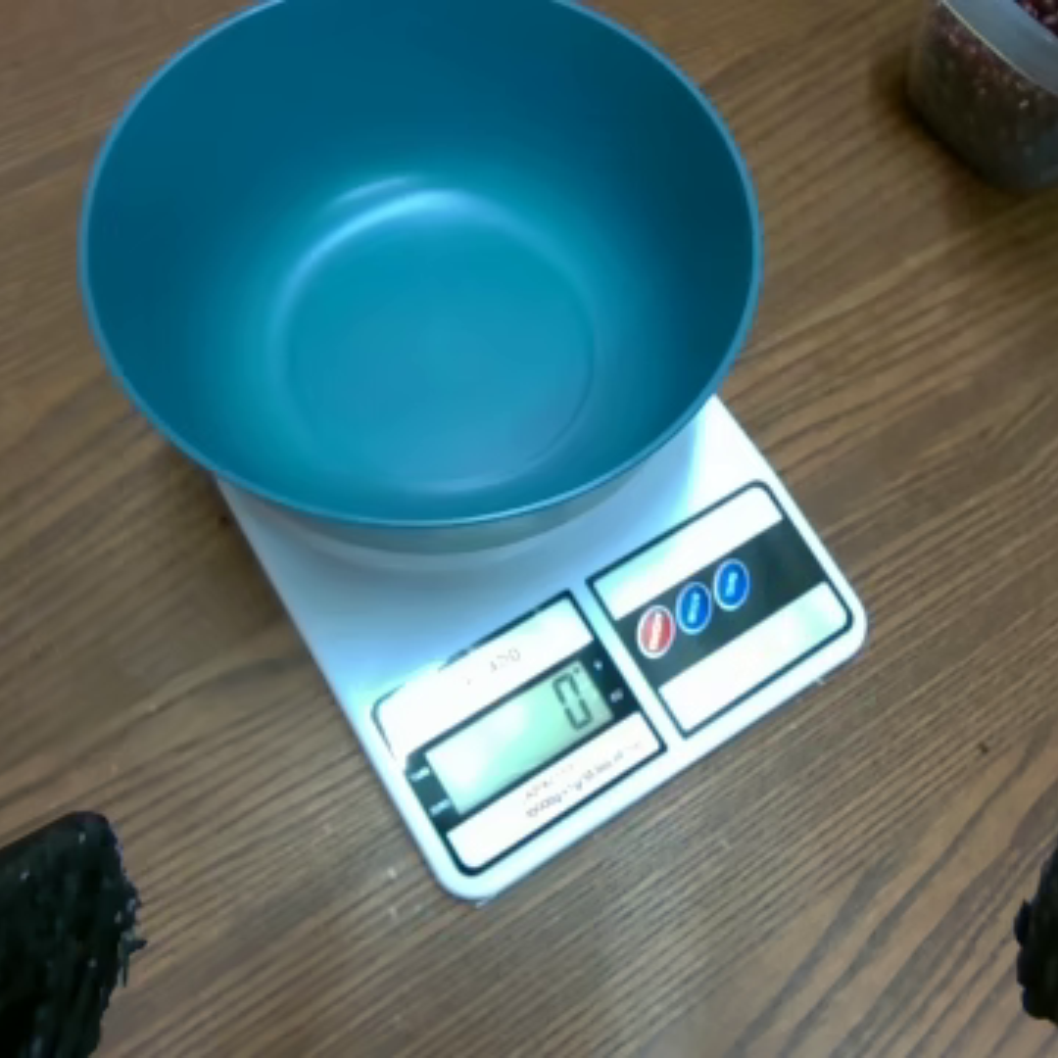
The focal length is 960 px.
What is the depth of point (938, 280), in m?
0.372
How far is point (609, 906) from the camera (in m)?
0.275
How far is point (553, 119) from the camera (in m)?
0.289
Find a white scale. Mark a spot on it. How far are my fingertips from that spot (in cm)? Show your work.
Where the fingertips would meet: pixel (587, 869), depth ≈ 9.5 cm
White scale: pixel (551, 662), depth ≈ 28.0 cm
Ahead = object depth - fingertip depth = 28.0 - 9.5 = 18.5 cm
Right of the fingertips ≈ -1.3 cm
Down from the fingertips ≈ 0.5 cm
Distance = sqrt(ahead^2 + right^2 + down^2) = sqrt(18.5^2 + (-1.3)^2 + 0.5^2) = 18.6 cm
